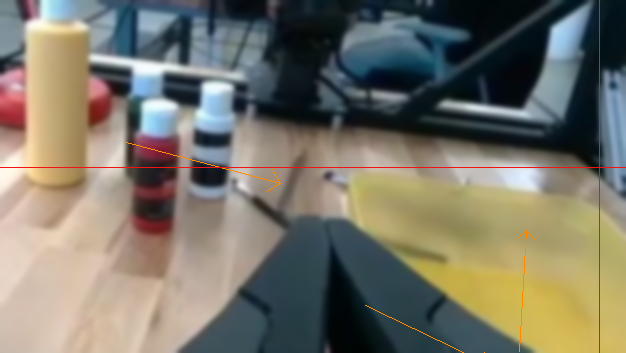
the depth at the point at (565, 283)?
488 mm
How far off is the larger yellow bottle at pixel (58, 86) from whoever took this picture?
477 mm
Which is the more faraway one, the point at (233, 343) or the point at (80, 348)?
The point at (80, 348)
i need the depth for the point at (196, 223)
496 mm
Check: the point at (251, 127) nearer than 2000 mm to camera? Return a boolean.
True
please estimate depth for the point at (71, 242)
441 mm
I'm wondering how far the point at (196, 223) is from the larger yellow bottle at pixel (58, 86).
160 mm
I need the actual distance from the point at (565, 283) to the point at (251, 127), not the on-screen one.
389 mm
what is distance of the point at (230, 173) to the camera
596 mm
